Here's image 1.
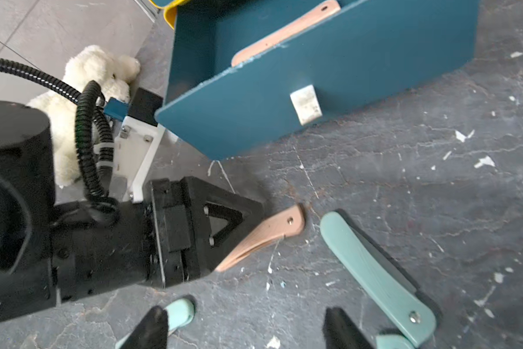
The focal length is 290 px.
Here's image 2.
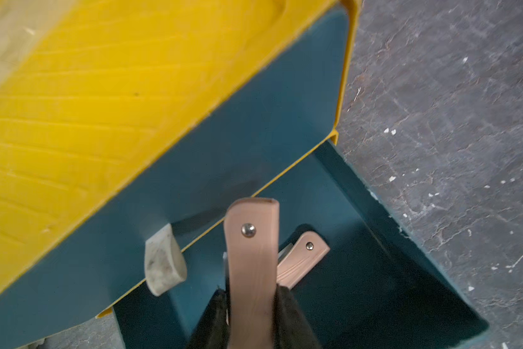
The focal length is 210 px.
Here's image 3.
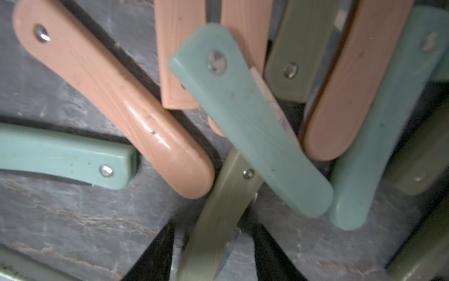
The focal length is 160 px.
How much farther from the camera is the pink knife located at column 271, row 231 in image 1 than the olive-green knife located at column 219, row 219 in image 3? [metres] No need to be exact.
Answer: 0.18m
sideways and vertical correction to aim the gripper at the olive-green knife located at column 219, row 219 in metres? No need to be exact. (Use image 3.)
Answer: Right: 0.00m / up: 0.02m
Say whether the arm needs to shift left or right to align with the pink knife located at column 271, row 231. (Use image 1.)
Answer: Right
